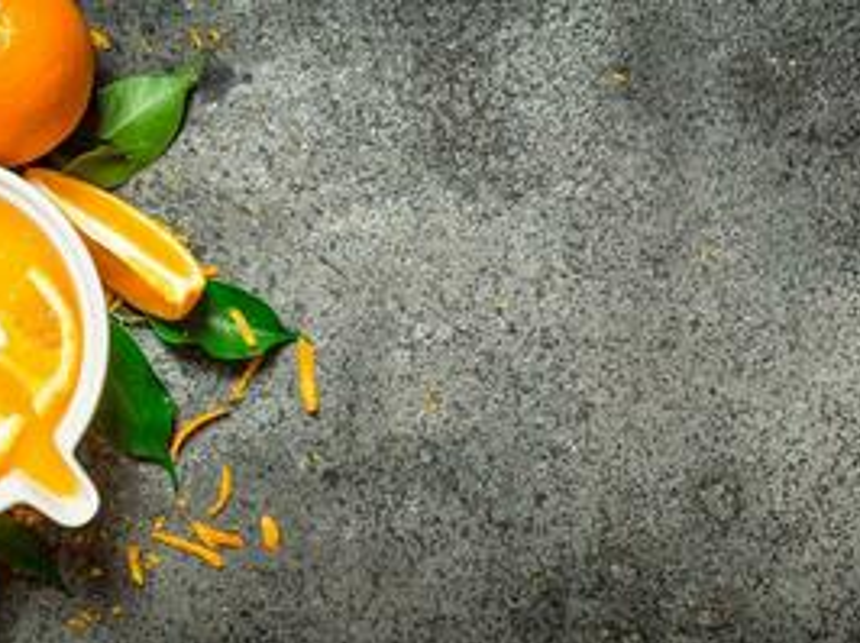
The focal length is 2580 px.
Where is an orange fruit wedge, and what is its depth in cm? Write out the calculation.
Pixel: (127, 247)
Opposite edges: (30, 169), (192, 308)
Span in pixels = sqrt((192 - 30)^2 + (308 - 169)^2) = 213 px
Physical span: about 7.5 cm
Distance from the camera = focal length * physical span / span in pixels = 2580 * 7.5 / 213 = 90.8 cm
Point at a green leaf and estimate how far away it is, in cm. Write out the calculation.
Pixel: (137, 405)
Opposite edges: (111, 318), (176, 483)
Span in pixels = sqrt((176 - 111)^2 + (483 - 318)^2) = 177 px
Physical span: about 6.4 cm
Distance from the camera = focal length * physical span / span in pixels = 2580 * 6.4 / 177 = 93.3 cm
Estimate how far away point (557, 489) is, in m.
0.964
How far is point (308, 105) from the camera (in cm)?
96.5
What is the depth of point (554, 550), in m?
0.962
